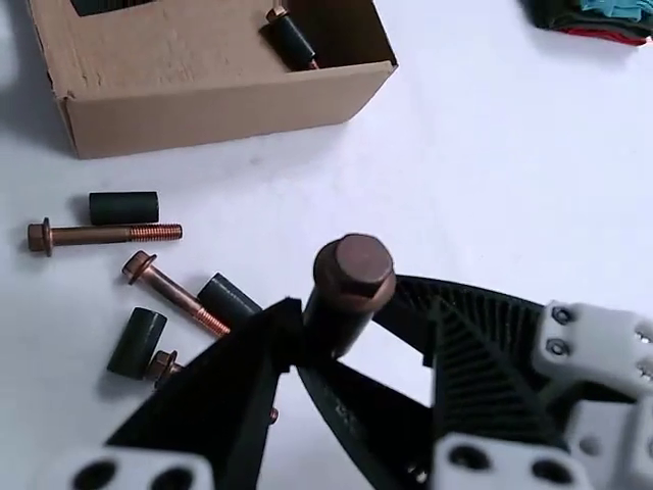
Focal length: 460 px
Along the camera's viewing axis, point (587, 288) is 38.7 cm out.
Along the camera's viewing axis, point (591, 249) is 40.3 cm out.
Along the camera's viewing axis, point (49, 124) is 25.9 cm out.
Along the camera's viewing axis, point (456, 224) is 35.4 cm out.
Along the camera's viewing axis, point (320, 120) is 32.1 cm out.
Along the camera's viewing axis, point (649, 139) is 49.2 cm out.
